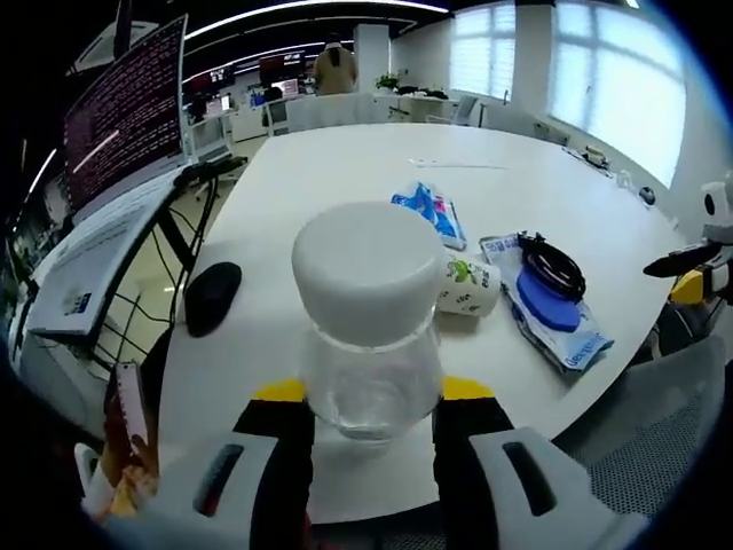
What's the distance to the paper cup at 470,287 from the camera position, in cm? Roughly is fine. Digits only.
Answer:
20
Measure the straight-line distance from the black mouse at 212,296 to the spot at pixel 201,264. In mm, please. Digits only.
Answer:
115
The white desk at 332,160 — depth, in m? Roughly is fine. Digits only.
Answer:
0.57
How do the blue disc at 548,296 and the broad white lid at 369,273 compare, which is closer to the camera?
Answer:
broad white lid
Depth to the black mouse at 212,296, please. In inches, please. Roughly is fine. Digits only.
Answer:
9
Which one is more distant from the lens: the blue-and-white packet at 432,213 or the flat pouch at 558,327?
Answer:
blue-and-white packet
